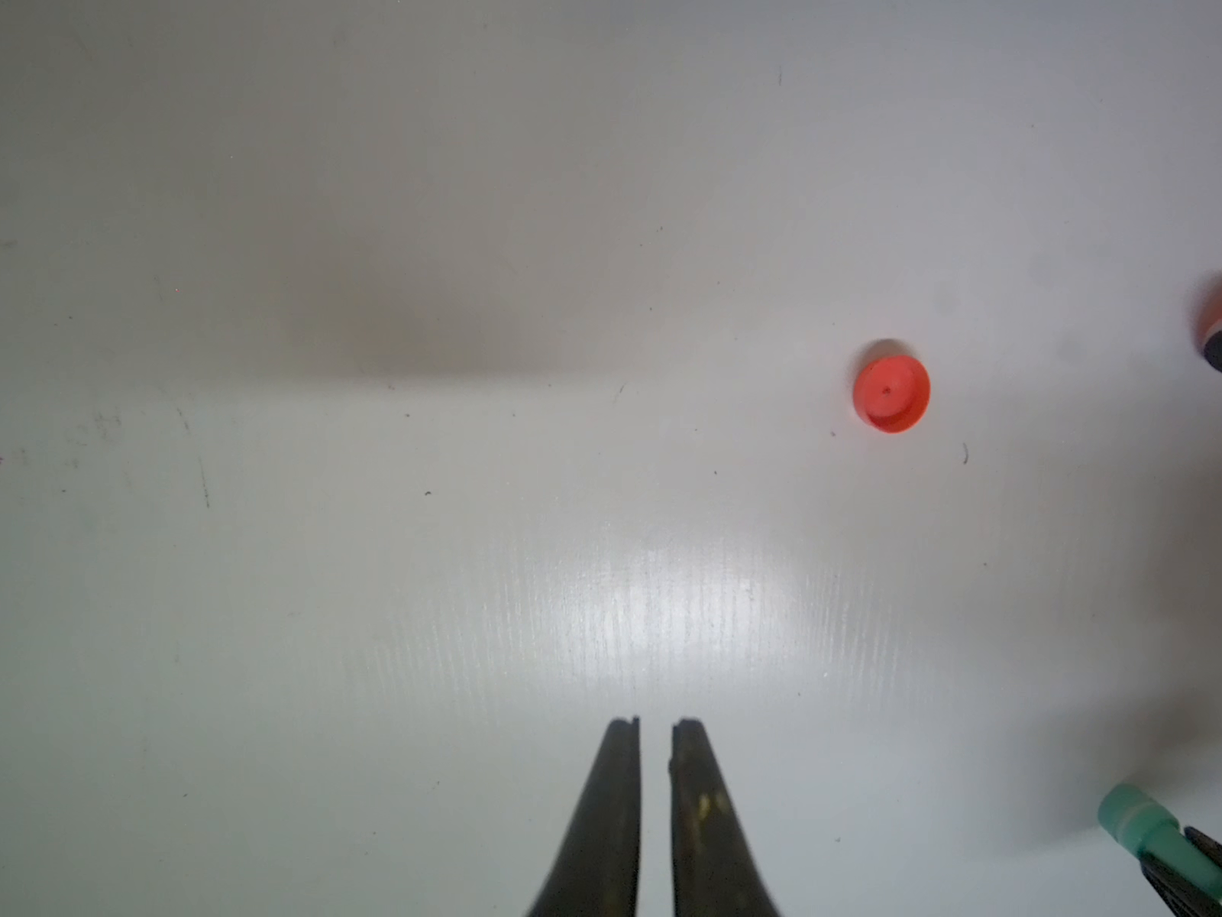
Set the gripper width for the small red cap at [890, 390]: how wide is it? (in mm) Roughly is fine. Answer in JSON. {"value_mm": 28}
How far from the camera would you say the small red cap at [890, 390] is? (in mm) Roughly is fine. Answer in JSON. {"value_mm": 189}
